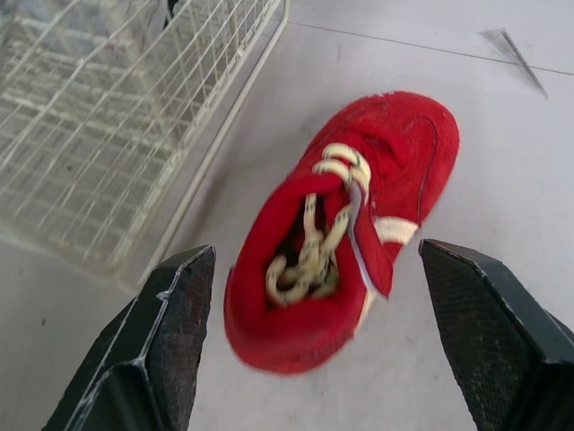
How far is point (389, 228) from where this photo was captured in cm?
15.9

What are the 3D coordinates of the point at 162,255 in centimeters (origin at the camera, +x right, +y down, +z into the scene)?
(-6.3, 2.0, 17.8)

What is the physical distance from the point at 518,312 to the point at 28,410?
7.27 inches

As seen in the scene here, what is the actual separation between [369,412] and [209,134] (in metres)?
0.167

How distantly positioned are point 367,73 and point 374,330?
160 mm

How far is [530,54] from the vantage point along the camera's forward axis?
23.3cm

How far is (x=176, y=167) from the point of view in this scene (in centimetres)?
19.9

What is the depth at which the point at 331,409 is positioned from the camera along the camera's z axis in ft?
0.488

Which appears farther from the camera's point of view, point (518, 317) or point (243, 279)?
point (243, 279)

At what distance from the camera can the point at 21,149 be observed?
0.660ft

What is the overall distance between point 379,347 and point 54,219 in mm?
177

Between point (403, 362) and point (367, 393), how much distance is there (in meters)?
0.022

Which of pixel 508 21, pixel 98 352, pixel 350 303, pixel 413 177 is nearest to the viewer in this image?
pixel 98 352

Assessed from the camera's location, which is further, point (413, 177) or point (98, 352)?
point (413, 177)

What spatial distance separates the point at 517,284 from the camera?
6.9cm

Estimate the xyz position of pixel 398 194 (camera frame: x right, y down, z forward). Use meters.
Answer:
(0.052, -0.010, 0.164)

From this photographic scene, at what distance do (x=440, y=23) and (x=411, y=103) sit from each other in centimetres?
11.4

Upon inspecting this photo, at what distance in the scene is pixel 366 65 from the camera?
0.229 m

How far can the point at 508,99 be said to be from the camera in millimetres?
216

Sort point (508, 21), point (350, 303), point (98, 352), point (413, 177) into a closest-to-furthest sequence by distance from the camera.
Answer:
point (98, 352)
point (350, 303)
point (413, 177)
point (508, 21)

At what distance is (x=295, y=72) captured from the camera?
0.744 feet

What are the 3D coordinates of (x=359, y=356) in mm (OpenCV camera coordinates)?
(33, 64, 157)
